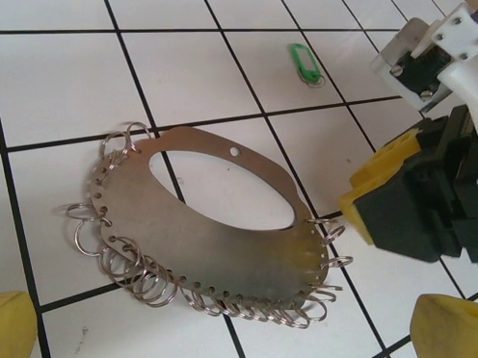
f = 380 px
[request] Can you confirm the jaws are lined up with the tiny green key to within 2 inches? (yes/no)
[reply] No.
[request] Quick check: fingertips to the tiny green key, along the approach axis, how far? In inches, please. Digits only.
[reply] 12.5
